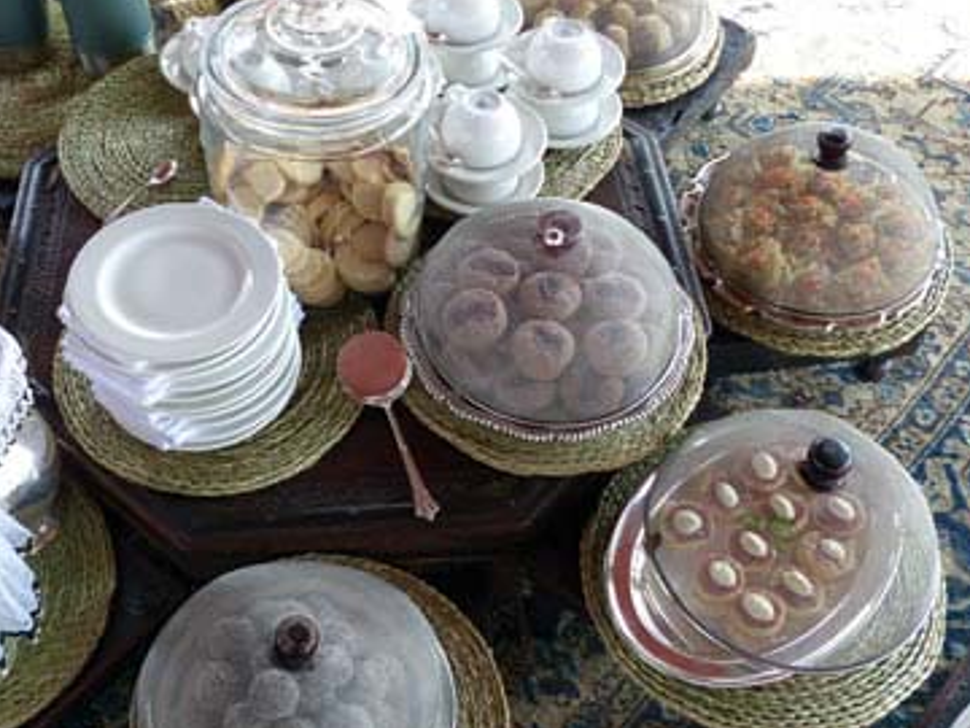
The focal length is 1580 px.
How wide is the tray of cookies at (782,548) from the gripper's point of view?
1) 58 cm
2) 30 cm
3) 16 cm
2
